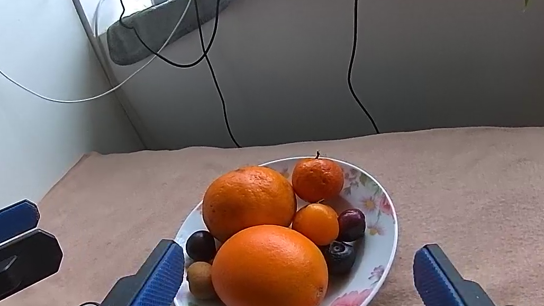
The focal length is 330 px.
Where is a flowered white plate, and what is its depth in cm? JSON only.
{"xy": [379, 248], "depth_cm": 20.7}
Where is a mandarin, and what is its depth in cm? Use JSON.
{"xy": [317, 179], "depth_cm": 24.2}
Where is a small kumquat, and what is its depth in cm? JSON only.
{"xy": [316, 224], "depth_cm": 21.0}
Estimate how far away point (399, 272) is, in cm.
21.4
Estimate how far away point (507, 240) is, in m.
0.20
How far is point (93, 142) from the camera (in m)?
0.56
